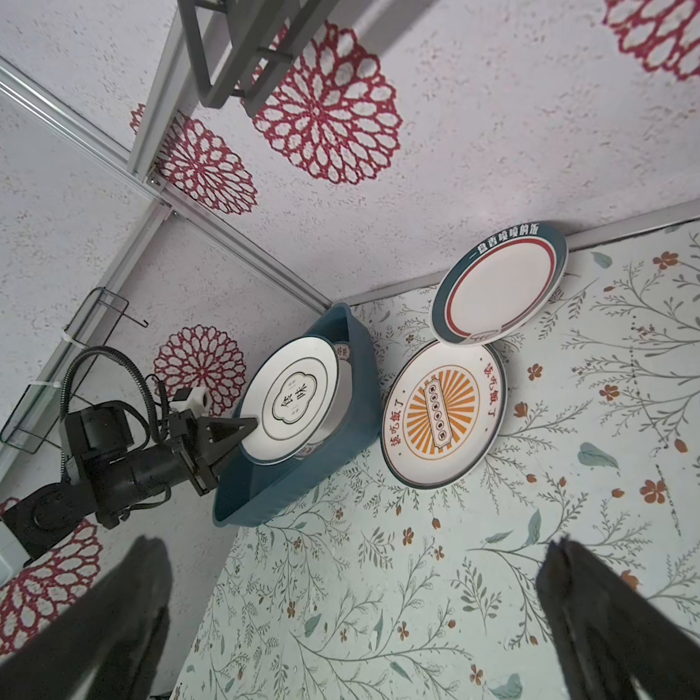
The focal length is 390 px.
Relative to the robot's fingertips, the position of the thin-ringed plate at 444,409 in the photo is higher.
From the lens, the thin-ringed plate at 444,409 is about 18.2 inches away.
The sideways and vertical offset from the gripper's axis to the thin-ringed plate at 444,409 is 3.9 inches to the right and 7.4 inches down.
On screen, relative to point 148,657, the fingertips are higher.
